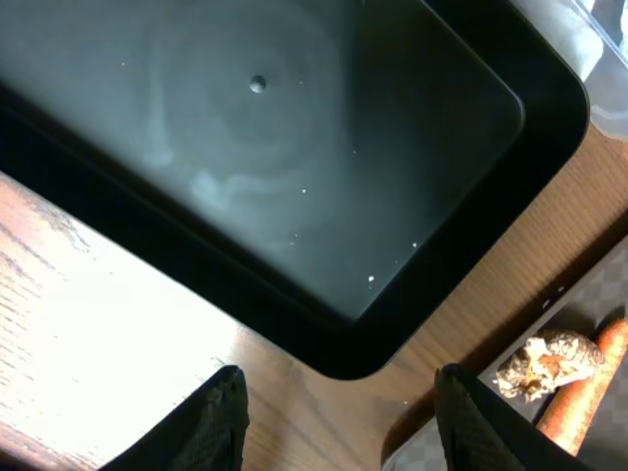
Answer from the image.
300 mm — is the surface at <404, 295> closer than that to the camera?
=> Yes.
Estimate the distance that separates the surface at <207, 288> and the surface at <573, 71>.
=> Roughly 199 mm.
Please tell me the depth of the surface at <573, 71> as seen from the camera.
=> Roughly 182 mm.
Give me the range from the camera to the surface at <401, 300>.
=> Roughly 237 mm.
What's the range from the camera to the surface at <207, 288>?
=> Roughly 215 mm.
